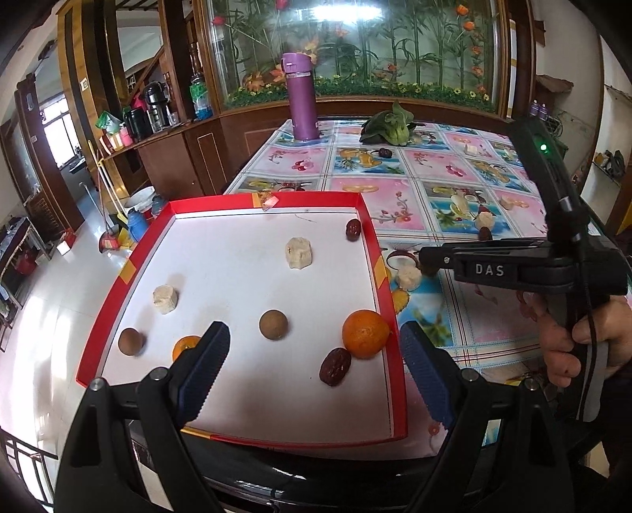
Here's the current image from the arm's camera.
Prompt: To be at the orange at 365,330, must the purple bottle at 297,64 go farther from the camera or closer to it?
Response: Closer.

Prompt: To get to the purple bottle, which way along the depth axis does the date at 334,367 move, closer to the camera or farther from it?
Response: Farther.

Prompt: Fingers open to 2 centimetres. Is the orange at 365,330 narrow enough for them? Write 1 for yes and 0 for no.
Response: 0

